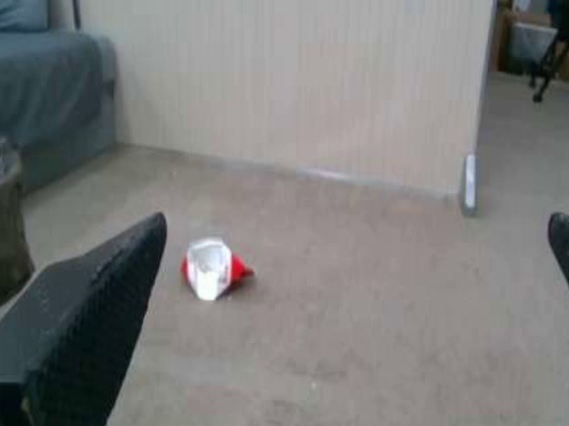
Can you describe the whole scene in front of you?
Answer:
You are looking across a plain greyish-beige floor with a small red and white item lying on it. Behind it stands a wide, pale panel, with dark grey-blue furniture to the left and an open area to the right. Dark, textured gripper fingers reach in from both sides.
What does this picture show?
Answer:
A small red and white object lies on a greyish floor in front of a pale panel, with dark gripper fingers at the edges of the view.
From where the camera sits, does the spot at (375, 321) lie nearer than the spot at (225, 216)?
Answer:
yes
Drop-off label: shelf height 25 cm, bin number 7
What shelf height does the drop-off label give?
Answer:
The label gives a shelf height of 25 cm.
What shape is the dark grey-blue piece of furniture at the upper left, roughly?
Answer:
Boxy, with rounded edges
